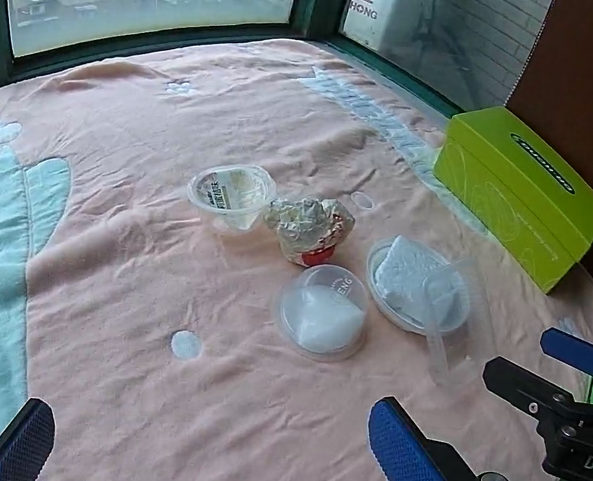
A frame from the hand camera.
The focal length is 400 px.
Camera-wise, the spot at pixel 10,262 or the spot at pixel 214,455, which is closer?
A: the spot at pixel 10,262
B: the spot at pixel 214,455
B
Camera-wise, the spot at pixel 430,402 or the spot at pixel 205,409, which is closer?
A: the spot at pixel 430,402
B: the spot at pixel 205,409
B
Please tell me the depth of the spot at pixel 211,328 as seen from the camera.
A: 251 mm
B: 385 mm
A
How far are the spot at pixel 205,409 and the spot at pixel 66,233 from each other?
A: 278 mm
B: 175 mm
B
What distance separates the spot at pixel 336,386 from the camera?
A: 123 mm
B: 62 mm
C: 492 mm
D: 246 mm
D
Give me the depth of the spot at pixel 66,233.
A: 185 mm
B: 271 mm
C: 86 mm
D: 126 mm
B
